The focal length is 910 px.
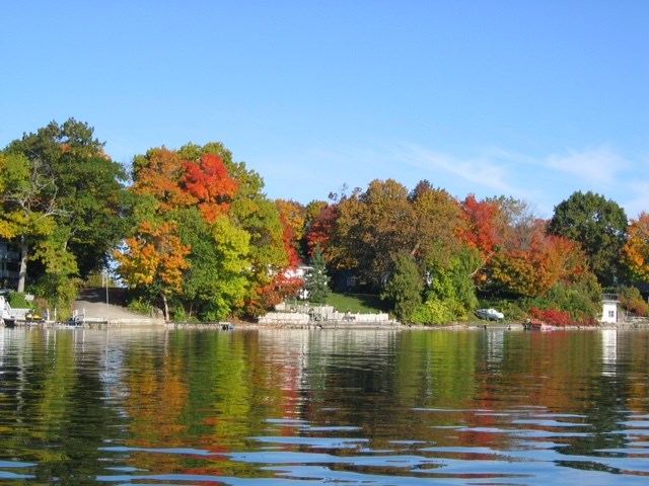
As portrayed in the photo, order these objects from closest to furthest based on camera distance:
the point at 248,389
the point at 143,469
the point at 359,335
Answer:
the point at 143,469
the point at 248,389
the point at 359,335

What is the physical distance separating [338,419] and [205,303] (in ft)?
191

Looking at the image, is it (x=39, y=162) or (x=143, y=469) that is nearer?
(x=143, y=469)

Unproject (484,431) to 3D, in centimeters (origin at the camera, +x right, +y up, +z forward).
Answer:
(283, -335, 1612)

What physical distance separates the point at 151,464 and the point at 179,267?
59063 mm

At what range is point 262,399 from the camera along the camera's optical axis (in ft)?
67.3

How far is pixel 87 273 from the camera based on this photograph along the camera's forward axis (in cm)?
7819

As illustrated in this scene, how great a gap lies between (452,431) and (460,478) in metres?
3.89

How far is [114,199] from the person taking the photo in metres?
69.6

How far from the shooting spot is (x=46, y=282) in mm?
68000

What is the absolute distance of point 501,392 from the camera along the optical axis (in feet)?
75.6

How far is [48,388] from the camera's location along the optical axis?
2183 centimetres

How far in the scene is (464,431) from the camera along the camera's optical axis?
16078 millimetres

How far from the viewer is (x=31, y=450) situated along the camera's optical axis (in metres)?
13.6

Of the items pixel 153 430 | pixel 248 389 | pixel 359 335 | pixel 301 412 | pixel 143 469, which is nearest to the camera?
pixel 143 469

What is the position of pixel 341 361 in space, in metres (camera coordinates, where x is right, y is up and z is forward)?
(0.62, -4.38, 33.50)

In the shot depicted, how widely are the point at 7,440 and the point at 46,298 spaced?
56062 mm

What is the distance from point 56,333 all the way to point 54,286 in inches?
615

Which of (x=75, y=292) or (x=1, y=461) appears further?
(x=75, y=292)

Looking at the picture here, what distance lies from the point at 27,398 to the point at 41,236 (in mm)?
50285

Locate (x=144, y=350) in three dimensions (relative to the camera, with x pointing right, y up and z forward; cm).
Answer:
(-756, -453, 3825)

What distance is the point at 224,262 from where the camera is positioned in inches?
2862

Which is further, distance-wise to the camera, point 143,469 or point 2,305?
point 2,305
